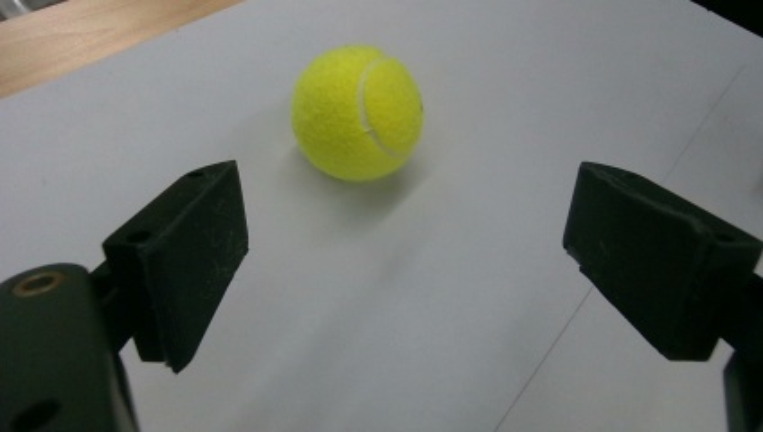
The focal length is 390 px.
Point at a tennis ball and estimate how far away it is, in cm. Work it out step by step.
Location: (357, 103)
Endpoints: (357, 45), (357, 180)
Size in pixels = 180 - 45 = 135 px
Actual size: about 6.2 cm
Distance from the camera = focal length * actual size / size in pixels = 390 * 6.2 / 135 = 17.9 cm
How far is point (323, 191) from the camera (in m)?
0.211
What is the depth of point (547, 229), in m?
0.219
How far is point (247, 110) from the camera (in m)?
0.234
